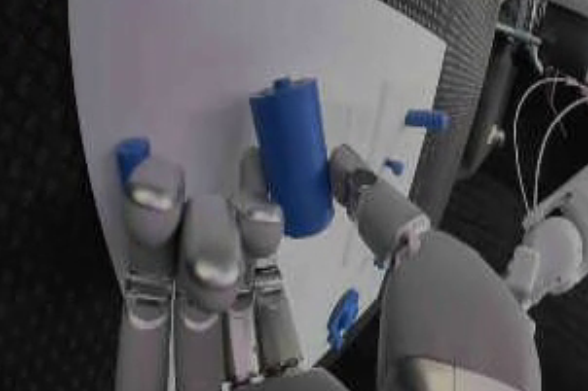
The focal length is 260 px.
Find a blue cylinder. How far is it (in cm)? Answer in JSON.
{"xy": [287, 115], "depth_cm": 11.1}
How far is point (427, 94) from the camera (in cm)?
31.1
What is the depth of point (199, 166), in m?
0.131
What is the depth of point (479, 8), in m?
0.367
